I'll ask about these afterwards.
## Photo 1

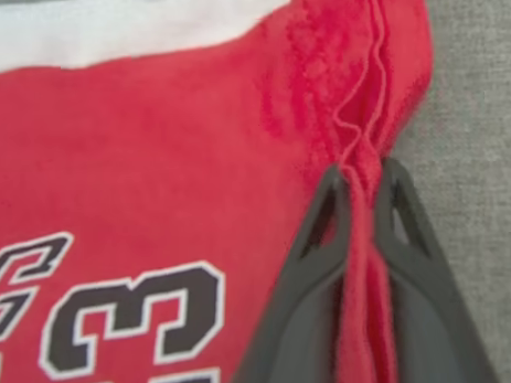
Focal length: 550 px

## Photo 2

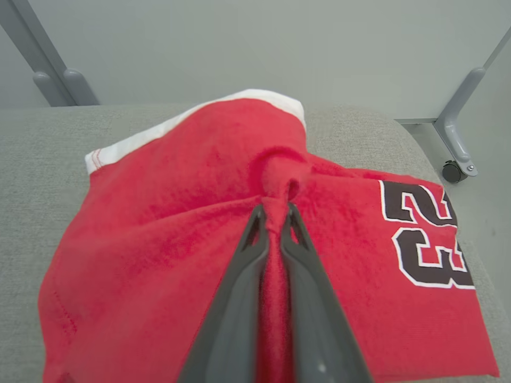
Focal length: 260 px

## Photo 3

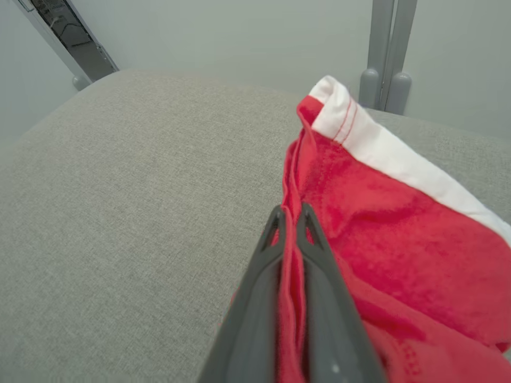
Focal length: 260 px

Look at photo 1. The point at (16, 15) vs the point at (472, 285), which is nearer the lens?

point at (472, 285)

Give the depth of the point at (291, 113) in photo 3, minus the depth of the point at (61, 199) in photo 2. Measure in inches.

4

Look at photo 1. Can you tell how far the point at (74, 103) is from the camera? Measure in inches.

5

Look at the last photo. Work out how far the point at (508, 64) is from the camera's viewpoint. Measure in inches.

16

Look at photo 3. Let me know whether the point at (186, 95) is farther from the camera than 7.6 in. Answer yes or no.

yes

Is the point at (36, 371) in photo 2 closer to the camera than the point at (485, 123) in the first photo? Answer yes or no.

no

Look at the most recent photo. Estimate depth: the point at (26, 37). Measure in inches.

29

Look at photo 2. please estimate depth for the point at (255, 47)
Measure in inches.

22

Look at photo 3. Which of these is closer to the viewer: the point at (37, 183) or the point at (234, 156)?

point at (234, 156)

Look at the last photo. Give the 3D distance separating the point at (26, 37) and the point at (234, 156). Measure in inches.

32

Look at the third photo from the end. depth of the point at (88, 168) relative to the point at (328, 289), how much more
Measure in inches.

2

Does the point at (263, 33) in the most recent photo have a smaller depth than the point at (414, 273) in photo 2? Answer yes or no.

no

